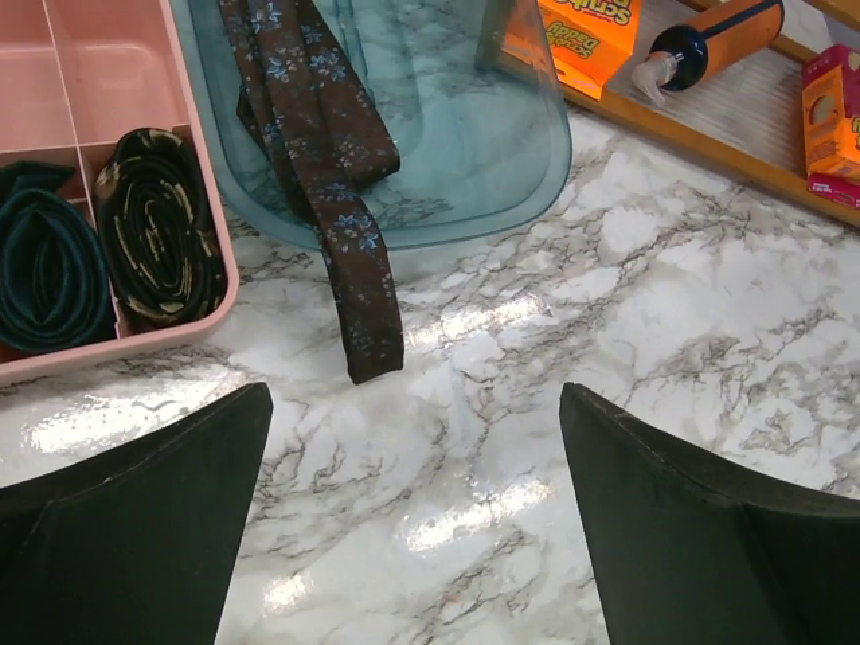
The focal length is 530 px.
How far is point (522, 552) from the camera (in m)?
0.396
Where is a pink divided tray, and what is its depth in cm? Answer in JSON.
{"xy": [94, 73], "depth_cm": 35.6}
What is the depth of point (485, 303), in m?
0.422
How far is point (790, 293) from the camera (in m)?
0.533
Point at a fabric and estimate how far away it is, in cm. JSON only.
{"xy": [305, 108], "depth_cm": 36.1}
